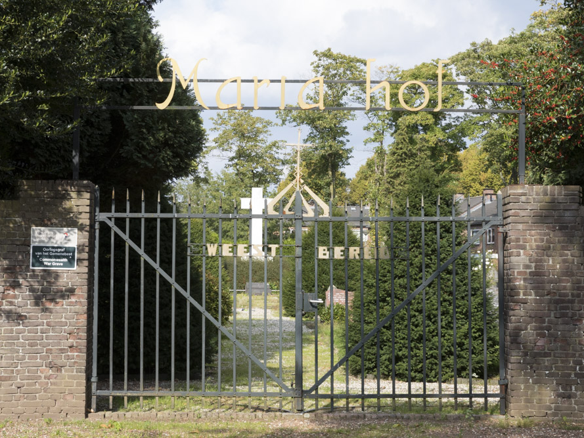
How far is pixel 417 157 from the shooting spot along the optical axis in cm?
3002

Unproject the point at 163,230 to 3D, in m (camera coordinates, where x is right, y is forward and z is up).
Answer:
(-2.11, 10.09, -0.18)

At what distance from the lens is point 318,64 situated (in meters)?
35.3

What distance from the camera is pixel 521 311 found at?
22.0 ft

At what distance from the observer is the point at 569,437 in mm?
6231

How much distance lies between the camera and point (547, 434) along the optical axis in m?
6.31

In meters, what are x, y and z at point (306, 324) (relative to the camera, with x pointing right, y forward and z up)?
(0.46, 19.45, -3.34)

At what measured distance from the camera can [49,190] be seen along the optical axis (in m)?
6.73

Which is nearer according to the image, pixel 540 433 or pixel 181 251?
pixel 540 433

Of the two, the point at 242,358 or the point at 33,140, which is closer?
the point at 33,140

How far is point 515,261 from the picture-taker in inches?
264

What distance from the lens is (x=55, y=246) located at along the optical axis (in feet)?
22.1

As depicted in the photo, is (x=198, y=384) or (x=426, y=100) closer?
(x=426, y=100)

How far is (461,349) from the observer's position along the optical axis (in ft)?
32.0

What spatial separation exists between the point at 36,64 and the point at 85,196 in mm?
1455

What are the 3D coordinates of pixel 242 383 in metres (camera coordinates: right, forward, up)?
(-0.77, 9.58, -2.56)

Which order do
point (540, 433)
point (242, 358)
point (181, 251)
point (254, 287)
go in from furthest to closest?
1. point (254, 287)
2. point (242, 358)
3. point (181, 251)
4. point (540, 433)

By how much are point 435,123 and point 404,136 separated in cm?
369

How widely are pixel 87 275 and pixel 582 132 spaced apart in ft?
20.6

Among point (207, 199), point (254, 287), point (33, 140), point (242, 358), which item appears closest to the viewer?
point (33, 140)

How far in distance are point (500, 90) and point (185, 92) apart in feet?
15.8

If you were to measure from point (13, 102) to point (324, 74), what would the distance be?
3011 cm

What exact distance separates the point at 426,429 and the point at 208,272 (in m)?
12.1
